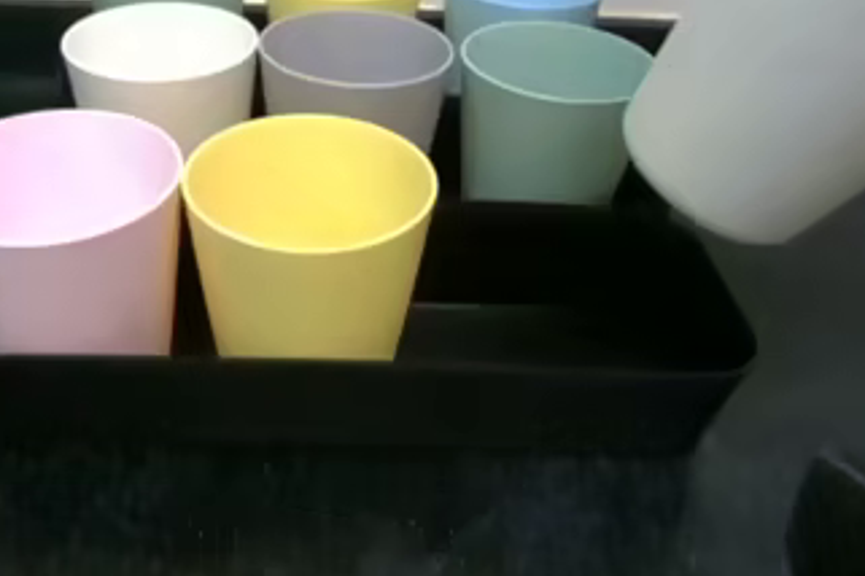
Estimate how much forward motion is left before the fingertips draw level with the black tray located at <594, 305>. (Unit: cm) Number only. 22.0
Along the approach axis only, how far from the fingertips to the pink cup located at <47, 189> (cm)? Number only. 18.5
Operator question: is the mint cup located at <551, 71> to the gripper's left in this view? (Y/N) N
For alignment with the yellow cup located at <311, 187>, would you move the gripper left or right? left
Report the distance the mint cup located at <551, 71> lies ahead of the fingertips along the gripper's heading. (Unit: cm) Number only. 28.7
